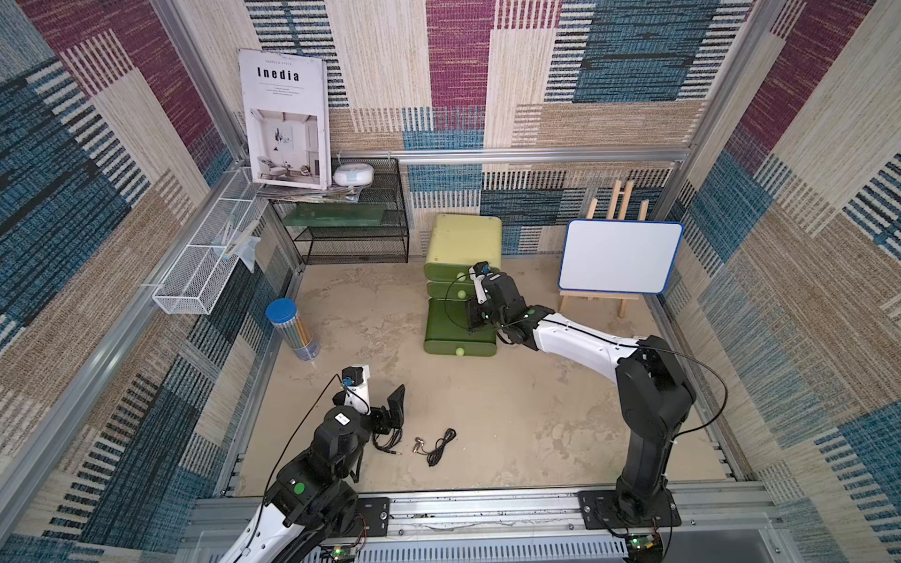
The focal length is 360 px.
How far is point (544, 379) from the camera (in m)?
0.947
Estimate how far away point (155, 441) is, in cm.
67.5
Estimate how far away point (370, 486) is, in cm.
79.7
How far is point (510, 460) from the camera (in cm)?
82.6
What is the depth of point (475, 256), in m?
0.931
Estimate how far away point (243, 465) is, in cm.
83.8
